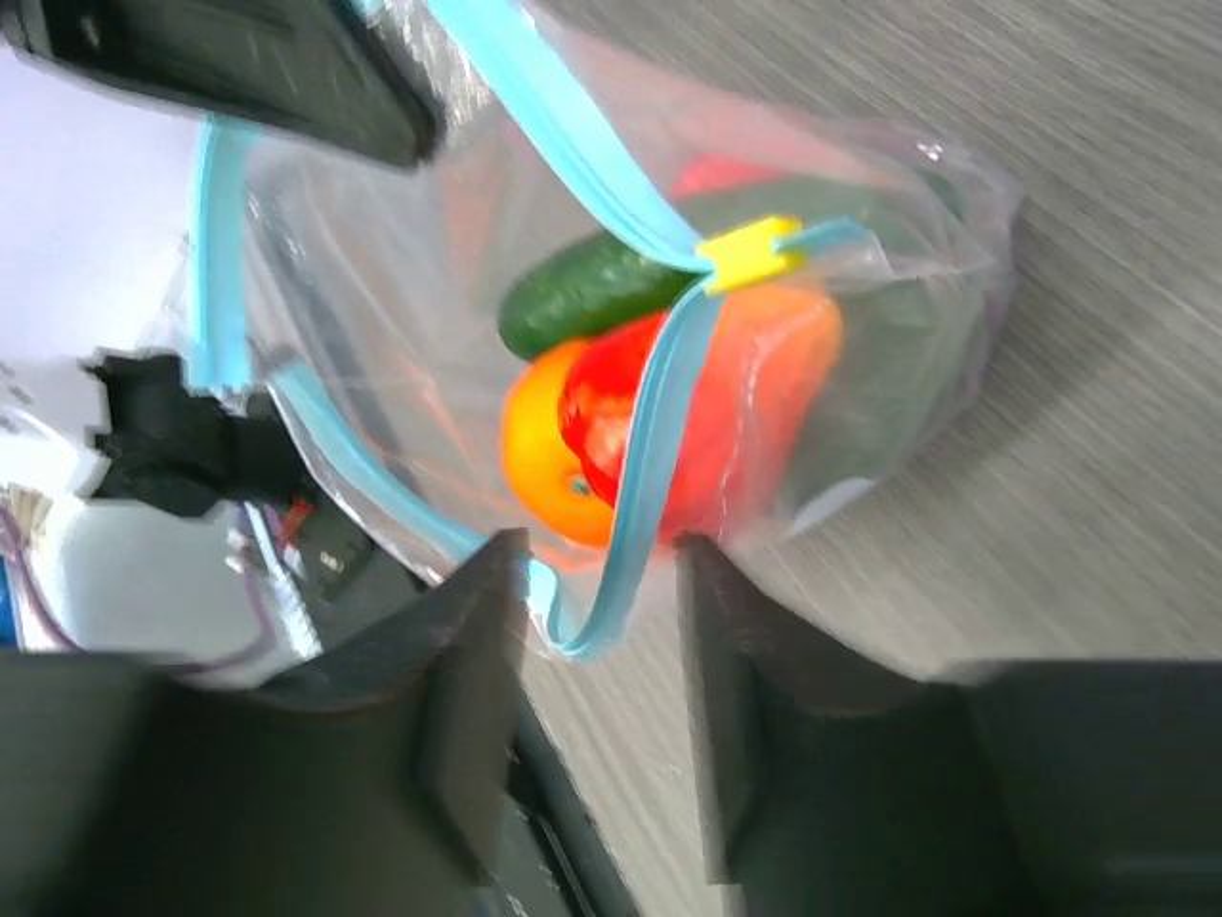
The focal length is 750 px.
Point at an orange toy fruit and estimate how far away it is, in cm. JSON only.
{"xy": [545, 476], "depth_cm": 24.9}
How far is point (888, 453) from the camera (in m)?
0.29
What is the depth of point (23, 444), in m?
0.38
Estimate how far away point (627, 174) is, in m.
0.13
